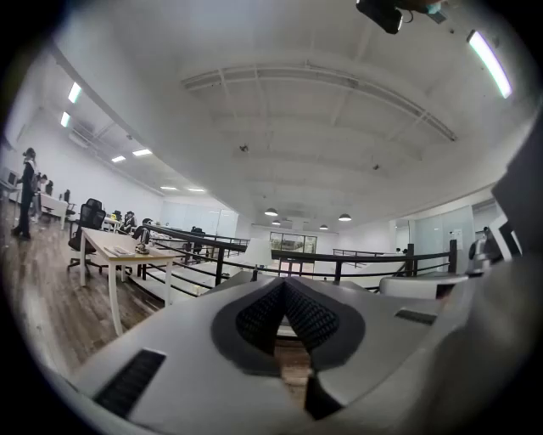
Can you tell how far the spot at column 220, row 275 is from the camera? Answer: 136.9 cm
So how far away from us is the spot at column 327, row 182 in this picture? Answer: 445.5 cm
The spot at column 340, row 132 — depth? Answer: 244.8 cm
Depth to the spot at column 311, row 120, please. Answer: 230.5 cm
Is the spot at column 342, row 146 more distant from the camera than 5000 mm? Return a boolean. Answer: false
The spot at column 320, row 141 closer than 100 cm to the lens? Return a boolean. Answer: false
